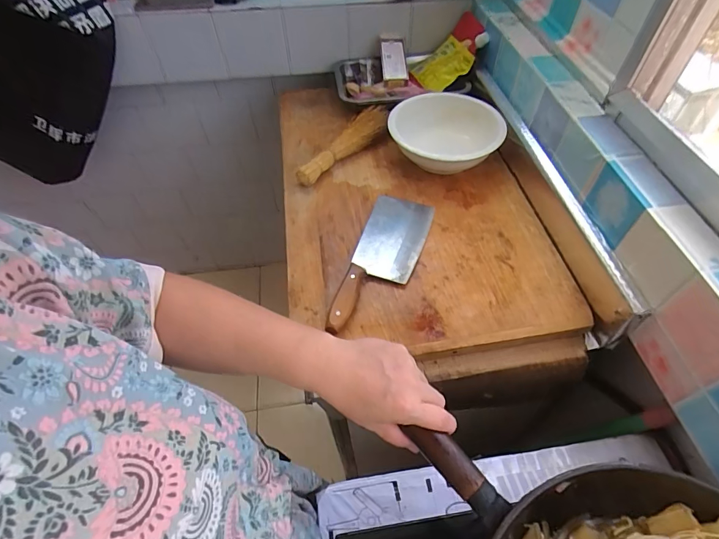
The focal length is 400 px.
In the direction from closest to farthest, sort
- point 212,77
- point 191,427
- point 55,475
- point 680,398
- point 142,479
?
point 55,475 < point 142,479 < point 191,427 < point 680,398 < point 212,77

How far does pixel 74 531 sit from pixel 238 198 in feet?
3.955

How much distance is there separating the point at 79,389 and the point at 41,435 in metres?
0.032

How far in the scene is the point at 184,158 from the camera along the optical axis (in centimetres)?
116.2

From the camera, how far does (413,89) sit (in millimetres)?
814

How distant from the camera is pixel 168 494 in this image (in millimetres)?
240

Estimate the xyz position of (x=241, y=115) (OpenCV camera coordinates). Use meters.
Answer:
(-0.299, -0.394, 1.021)

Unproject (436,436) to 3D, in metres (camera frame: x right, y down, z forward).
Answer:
(0.073, 0.155, 0.370)

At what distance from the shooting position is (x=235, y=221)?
4.586ft

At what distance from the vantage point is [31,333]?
0.771ft

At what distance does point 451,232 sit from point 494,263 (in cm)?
8.9

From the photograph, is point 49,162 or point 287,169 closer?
point 287,169

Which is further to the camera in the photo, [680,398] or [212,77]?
[212,77]

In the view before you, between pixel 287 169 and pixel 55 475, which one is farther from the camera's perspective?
pixel 287 169

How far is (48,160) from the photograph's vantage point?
3.111 feet

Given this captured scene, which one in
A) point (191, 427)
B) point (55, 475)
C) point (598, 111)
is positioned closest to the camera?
point (55, 475)

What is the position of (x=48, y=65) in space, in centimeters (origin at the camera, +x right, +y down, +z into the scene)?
(-60.4, -39.8, 79.5)

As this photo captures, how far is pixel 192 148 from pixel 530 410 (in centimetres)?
107.9

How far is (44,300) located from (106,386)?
72mm

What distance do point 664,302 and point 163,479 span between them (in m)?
0.552

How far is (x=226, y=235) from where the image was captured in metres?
1.446

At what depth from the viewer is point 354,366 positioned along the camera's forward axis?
370 millimetres

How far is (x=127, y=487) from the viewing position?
0.225 m
